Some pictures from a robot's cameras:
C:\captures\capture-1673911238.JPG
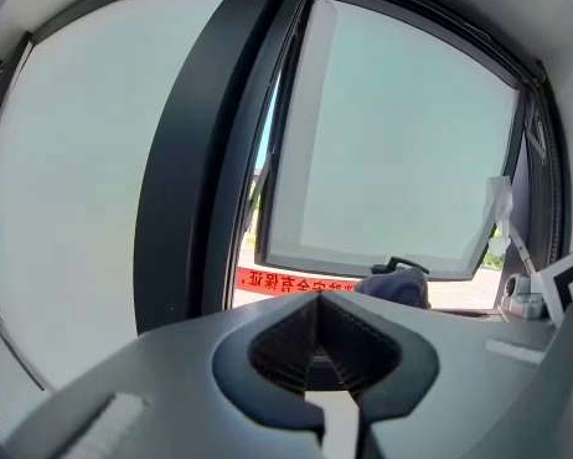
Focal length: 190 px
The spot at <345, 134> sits 0.41m from the camera.
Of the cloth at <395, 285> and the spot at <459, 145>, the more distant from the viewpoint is the spot at <459, 145>.
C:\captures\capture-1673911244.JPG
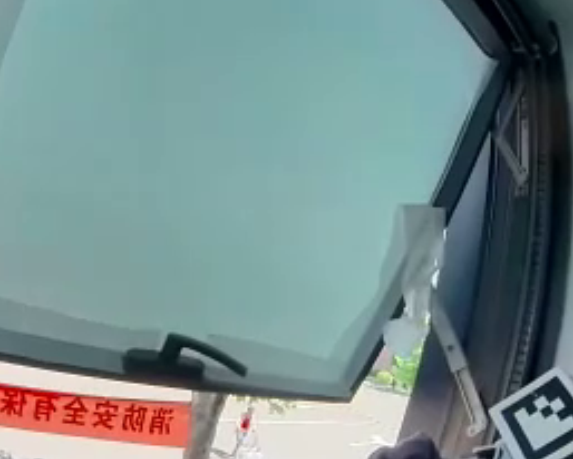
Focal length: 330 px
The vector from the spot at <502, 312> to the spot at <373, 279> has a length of 0.23m.
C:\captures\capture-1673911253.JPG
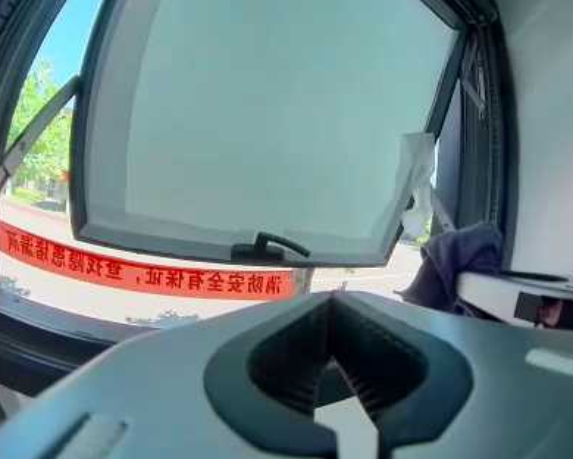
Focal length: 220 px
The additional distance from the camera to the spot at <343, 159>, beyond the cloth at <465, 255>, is 0.34m.
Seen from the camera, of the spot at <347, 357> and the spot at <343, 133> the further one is the spot at <343, 133>.
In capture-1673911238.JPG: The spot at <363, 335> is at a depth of 0.07m.
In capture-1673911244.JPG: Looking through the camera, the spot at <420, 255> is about 0.57m away.
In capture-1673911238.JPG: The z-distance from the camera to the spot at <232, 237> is 0.22m.
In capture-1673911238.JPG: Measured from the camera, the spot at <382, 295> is 0.15m away.
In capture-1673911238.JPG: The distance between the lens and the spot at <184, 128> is 0.18m.
